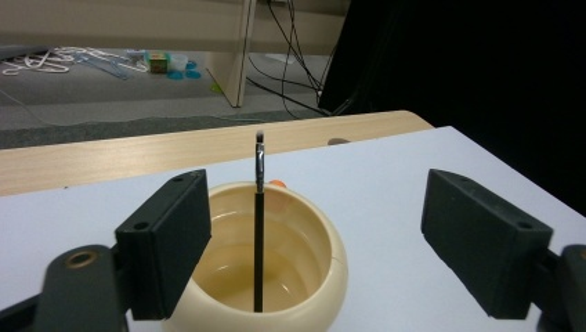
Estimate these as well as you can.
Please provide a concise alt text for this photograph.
A slender brush stands in a cream-coloured cup between two dark gripper fingers.
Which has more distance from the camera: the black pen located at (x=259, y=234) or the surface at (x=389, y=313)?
the surface at (x=389, y=313)
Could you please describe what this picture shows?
The picture shows a thin black-handled brush upright at a cream-coloured cup on a white surface, with dark gripper fingers on either side and cables and assorted items on the floor in the background.
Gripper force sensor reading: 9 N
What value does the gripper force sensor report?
The gripper force sensor reports 9 N.
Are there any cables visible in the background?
Yes, there are.
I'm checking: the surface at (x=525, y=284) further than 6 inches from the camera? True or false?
false
